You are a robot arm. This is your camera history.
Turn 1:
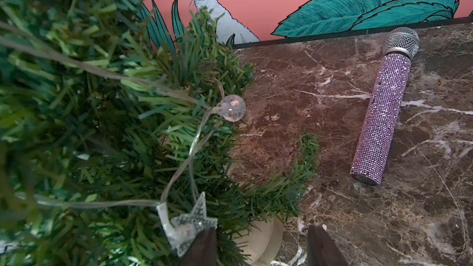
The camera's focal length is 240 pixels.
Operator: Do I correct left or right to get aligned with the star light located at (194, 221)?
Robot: left
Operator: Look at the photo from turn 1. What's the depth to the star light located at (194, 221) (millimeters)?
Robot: 120
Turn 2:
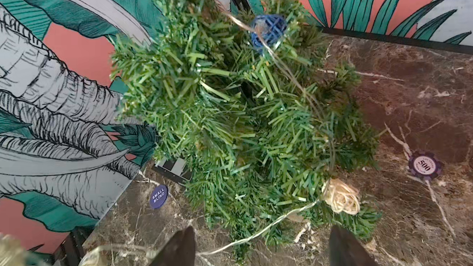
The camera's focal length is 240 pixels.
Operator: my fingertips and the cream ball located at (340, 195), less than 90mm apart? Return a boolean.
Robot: False
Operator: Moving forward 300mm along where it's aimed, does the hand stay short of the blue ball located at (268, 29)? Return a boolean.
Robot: False
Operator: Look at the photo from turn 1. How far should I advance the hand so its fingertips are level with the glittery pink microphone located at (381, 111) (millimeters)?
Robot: 224
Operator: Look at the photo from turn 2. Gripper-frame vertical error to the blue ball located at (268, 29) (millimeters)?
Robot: up 56
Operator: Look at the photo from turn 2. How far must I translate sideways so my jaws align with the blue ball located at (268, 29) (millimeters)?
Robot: right 6
